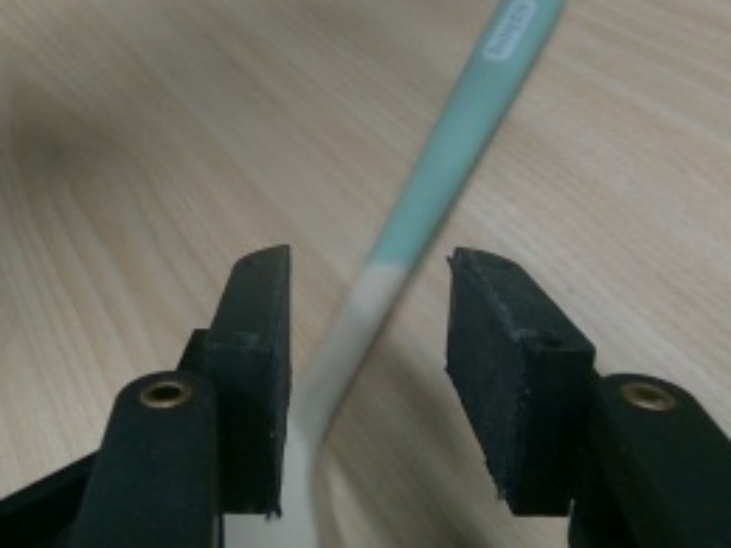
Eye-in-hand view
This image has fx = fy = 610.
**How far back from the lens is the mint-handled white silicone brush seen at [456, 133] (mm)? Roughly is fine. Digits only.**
144

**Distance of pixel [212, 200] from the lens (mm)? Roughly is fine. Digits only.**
152

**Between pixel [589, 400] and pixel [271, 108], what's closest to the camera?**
pixel [589, 400]

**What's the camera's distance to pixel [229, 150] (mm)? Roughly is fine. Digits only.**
160

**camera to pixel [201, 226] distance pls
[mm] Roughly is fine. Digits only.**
148

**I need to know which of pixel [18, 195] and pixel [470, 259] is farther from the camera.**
pixel [18, 195]

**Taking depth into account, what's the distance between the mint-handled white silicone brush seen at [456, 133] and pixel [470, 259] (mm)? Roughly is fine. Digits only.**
61

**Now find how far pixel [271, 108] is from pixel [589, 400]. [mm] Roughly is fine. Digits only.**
122

